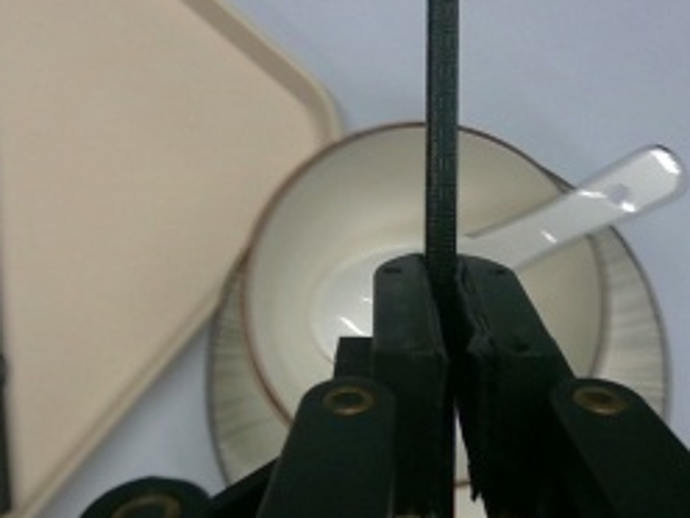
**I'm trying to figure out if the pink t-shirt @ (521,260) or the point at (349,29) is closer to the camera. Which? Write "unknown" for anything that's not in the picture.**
unknown

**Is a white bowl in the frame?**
Yes.

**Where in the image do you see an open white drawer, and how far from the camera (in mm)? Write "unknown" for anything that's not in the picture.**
unknown

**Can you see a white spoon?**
Yes.

